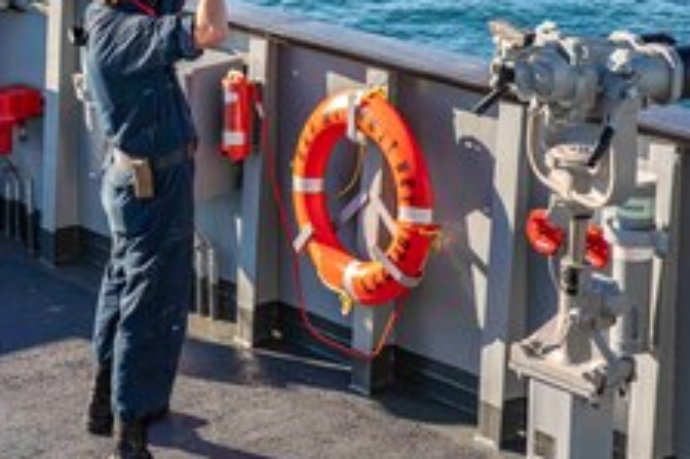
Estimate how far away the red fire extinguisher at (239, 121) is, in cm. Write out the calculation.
Edges: (240, 68), (239, 162)
Actual span ≈ 30.7 cm
Span in pixels = √((240 − 239)² + (162 − 68)²) = 94 px
Focal length ≈ 1940 px
Distance = focal length × actual span ÷ span in pixels = 1940 × 30.7 ÷ 94 = 633.6 cm
